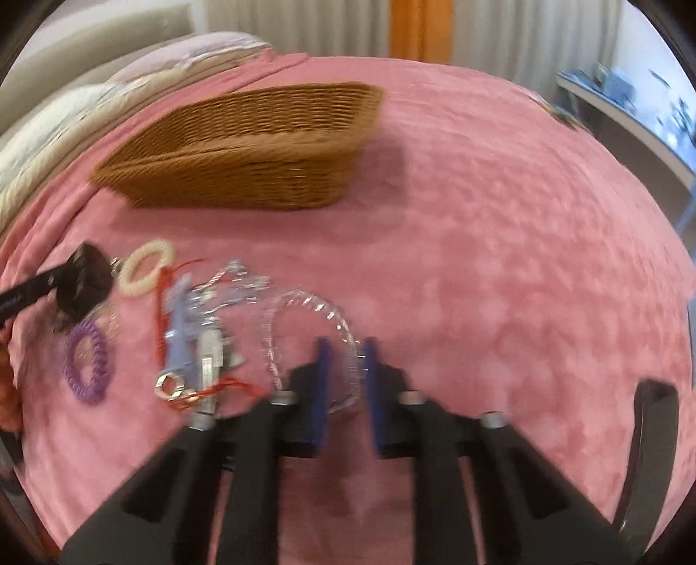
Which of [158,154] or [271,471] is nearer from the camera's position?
[271,471]

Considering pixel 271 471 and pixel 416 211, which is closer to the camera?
pixel 271 471

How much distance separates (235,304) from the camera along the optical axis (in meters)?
0.14

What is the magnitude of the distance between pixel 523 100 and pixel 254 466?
964 mm

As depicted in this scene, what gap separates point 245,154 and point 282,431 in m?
0.14

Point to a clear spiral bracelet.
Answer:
[305, 304]

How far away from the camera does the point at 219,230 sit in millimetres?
176

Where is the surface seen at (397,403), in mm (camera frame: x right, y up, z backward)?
(16, -38, -77)

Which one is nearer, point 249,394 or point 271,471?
point 271,471

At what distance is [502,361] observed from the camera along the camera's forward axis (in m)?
0.11

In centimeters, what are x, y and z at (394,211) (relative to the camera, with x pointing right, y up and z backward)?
(3.3, 4.9, -17.9)

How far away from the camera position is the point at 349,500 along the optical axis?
0.08 metres

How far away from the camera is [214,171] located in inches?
5.89

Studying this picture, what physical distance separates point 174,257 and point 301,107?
0.21 meters

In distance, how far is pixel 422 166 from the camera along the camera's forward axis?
0.22 metres

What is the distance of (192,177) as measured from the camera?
0.16 meters

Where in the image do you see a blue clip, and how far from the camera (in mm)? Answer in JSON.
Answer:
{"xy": [181, 330], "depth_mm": 118}

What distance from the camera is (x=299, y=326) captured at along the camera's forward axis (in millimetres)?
129

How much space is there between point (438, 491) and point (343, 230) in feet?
0.49
